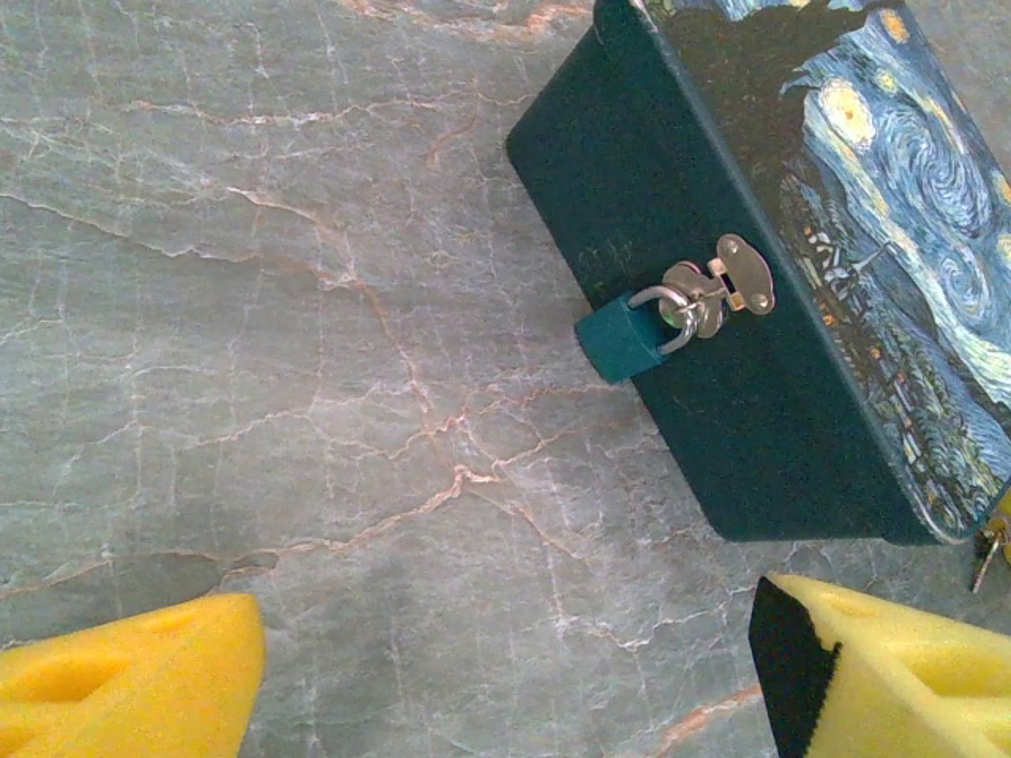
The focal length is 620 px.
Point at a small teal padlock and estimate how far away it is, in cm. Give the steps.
Location: (626, 340)
Edges: (621, 295), (660, 362)
Size in the image = √((660 − 621)² + (362 − 295)²) = 78 px
Real size ≈ 2.4 cm
Depth = focal length × real size ÷ size in the image = 620 × 2.4 ÷ 78 = 19.1 cm
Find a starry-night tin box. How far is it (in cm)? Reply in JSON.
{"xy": [763, 177], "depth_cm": 15.6}
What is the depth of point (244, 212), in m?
0.173
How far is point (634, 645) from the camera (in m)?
0.191
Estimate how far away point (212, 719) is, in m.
0.079
